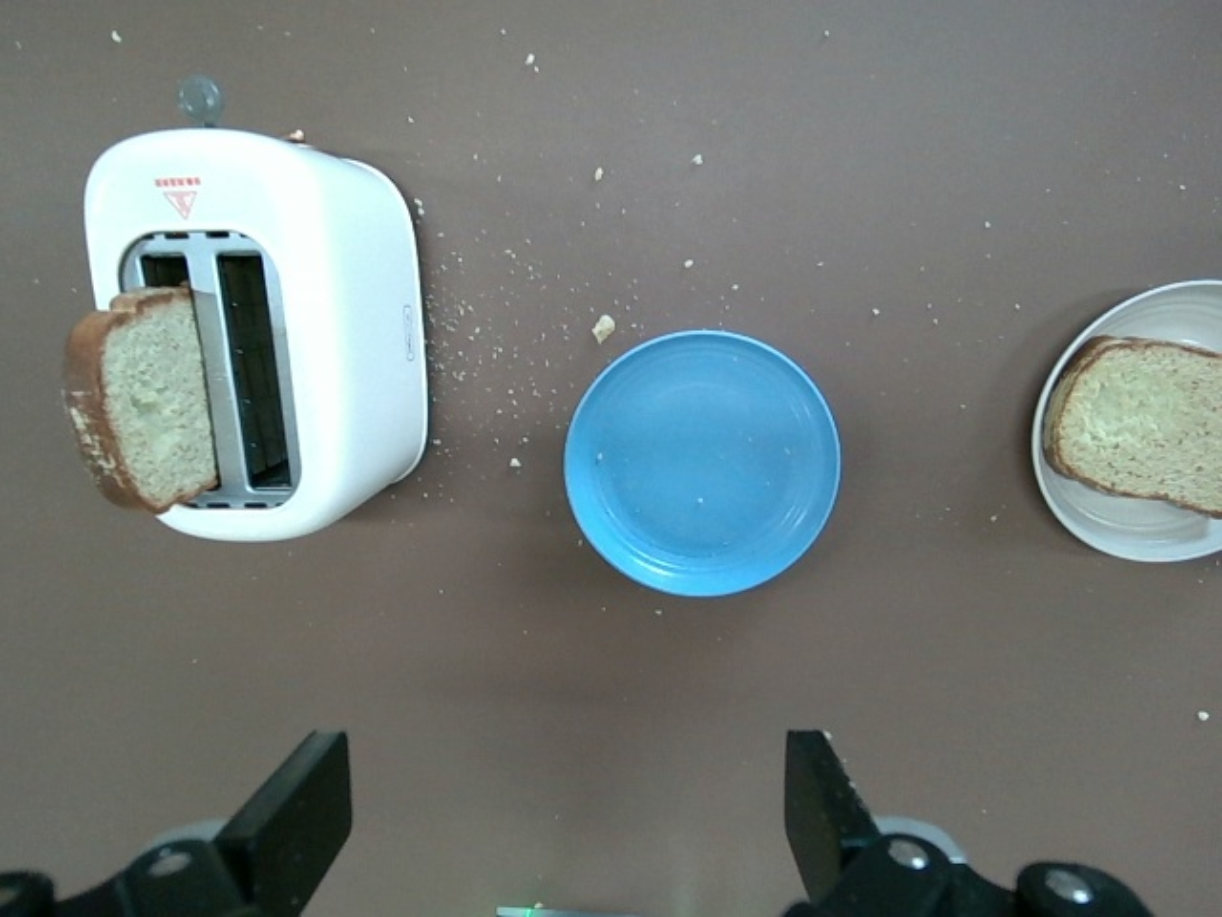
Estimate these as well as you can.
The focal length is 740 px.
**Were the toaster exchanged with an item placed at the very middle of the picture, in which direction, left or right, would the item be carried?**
Left

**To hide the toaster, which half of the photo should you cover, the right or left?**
Left

